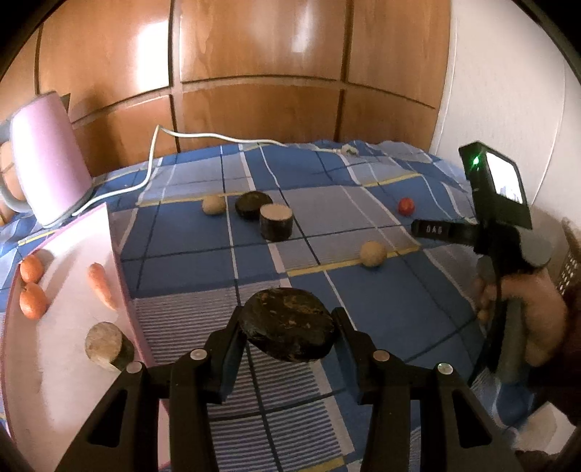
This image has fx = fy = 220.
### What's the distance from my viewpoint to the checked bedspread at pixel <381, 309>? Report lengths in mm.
173 millimeters

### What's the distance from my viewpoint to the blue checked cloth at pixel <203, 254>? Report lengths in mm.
211 millimeters

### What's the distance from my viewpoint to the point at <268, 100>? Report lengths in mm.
412 millimeters

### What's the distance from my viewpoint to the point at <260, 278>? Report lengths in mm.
194 millimeters

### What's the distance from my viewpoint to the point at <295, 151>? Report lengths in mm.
388 millimeters

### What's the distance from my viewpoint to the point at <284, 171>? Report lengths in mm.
357 millimeters

